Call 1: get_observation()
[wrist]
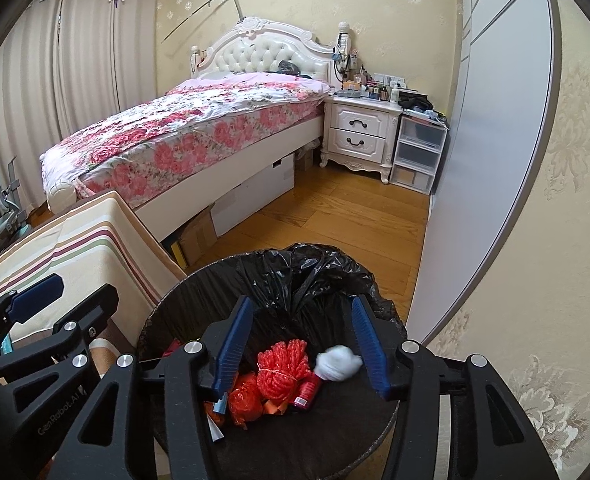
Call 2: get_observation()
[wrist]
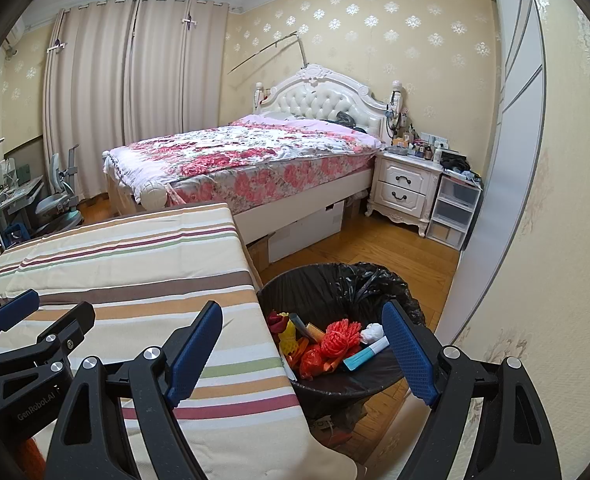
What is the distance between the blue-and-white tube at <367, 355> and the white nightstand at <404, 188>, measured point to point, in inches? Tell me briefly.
Best guess: 63 in.
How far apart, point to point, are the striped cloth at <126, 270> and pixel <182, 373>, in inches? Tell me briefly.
13 in
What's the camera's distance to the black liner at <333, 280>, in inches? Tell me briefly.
Somewhere near 18 in.
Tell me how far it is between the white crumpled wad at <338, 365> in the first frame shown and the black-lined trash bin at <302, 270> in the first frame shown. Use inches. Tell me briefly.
My estimate is 5 in.
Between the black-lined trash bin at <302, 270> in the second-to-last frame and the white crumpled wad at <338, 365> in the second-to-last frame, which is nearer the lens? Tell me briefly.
The white crumpled wad sits closer.
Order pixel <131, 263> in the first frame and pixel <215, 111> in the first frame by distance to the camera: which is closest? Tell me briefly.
Pixel <131, 263> in the first frame is closer to the camera.
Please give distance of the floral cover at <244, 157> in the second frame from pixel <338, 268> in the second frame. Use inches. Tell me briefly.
Somewhere around 28 in.
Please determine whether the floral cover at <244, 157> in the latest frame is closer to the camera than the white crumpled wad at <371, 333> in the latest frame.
No.
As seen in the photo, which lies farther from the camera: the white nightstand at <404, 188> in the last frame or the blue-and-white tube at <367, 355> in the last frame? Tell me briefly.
The white nightstand, by depth.
